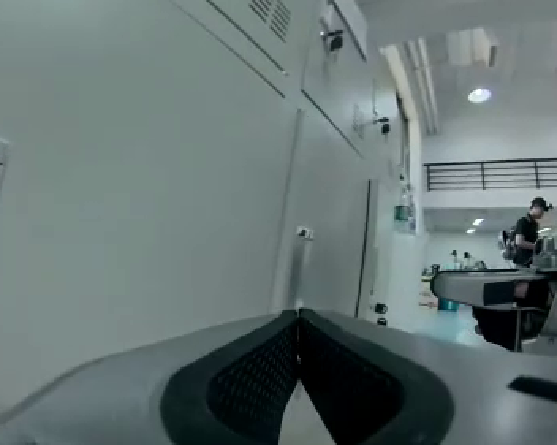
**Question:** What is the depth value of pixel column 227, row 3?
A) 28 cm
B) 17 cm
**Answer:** B)

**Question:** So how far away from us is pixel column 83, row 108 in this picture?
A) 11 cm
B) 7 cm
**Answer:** A)

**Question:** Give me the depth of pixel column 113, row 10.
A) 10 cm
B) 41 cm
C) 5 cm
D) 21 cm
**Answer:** A)

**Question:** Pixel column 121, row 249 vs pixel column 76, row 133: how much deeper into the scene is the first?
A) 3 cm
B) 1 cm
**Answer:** A)

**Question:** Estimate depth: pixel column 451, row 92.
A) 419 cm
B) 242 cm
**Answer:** A)

